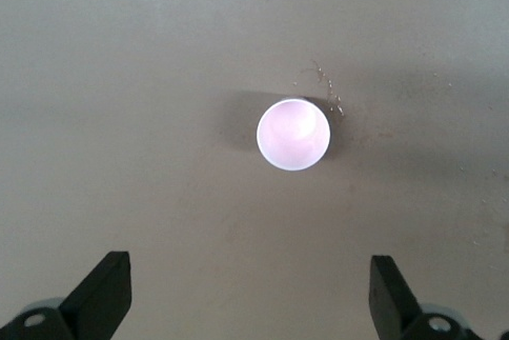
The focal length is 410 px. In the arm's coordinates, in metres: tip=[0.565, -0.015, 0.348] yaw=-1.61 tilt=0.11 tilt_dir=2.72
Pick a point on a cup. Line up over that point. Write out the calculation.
Cup: pixel (294, 135)
Where the gripper would land: (279, 121)
Gap right in the picture: about 0.018 m
Gap up in the picture: about -0.017 m
Picture right, in the arm's axes = (cos(yaw), sin(yaw)) = (cos(-1.61), sin(-1.61)) = (-0.039, -0.999)
Picture up, in the arm's axes = (-sin(yaw), cos(yaw)) = (0.999, -0.039)
Move = gap right * picture right + gap up * picture up = 0.018 * (-0.039, -0.999) + (-0.017) * (0.999, -0.039) = (-0.018, -0.017) m
Target = tip + move = (0.565, -0.015) + (-0.018, -0.017) = (0.547, -0.032) m
Length of the move = sqrt((-0.018)^2 + (-0.017)^2) = 0.025 m
Lined up to begin with (within 0.02 m)? 0.025 >= 0.02, so no
